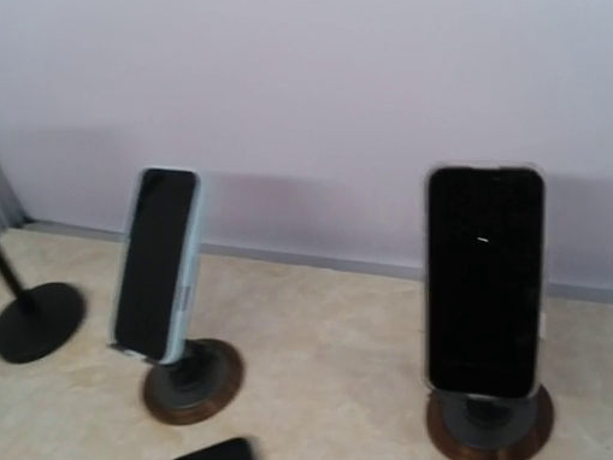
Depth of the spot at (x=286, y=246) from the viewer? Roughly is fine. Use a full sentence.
The distance between the camera and the spot at (x=286, y=246) comes out to 663 millimeters.
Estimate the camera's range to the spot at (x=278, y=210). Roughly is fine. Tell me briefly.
The depth of the spot at (x=278, y=210) is 634 millimeters.
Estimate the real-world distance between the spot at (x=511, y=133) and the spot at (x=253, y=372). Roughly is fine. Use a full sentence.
The estimated distance from the spot at (x=253, y=372) to the spot at (x=511, y=133) is 291 millimeters.
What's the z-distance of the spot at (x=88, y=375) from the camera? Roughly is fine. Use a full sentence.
From the lens, the spot at (x=88, y=375) is about 557 millimeters away.
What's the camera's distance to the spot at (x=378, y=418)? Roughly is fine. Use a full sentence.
The distance between the lens and the spot at (x=378, y=418) is 453 millimeters.
